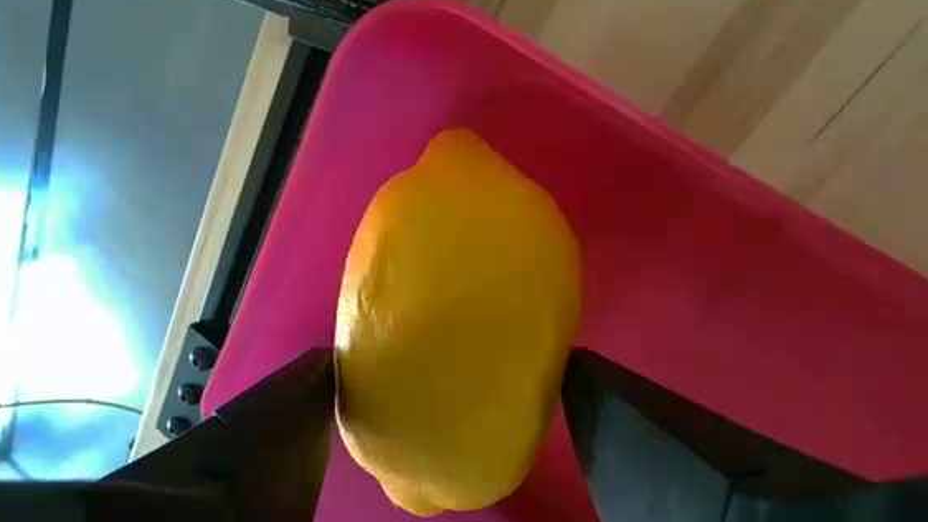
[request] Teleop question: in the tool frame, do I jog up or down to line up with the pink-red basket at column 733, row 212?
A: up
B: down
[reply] A
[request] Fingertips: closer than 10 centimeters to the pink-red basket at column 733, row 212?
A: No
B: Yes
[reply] B
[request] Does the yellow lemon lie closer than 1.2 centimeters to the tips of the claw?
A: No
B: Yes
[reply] A
